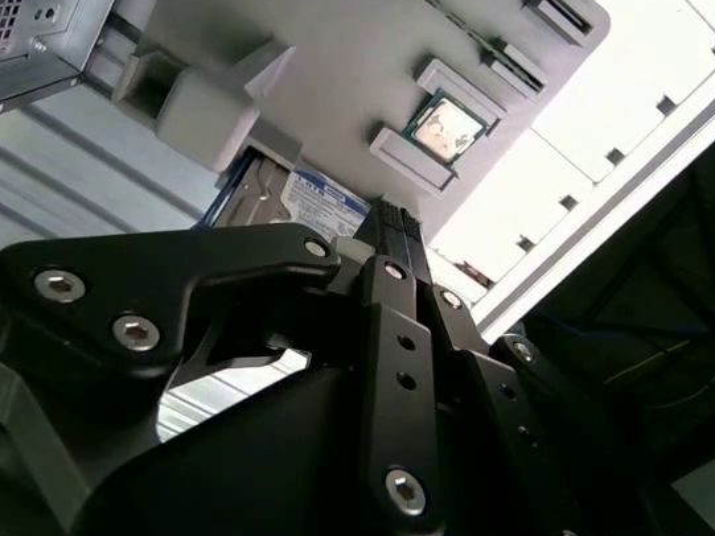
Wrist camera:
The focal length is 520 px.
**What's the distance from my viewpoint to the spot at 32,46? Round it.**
27 centimetres

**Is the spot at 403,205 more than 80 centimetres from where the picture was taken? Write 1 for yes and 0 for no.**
0

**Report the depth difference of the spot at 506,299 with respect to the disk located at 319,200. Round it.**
9 centimetres

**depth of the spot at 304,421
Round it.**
8 centimetres

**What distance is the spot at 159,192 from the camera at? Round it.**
35 centimetres

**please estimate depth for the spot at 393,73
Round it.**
31 centimetres

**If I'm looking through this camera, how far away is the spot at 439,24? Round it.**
29 centimetres

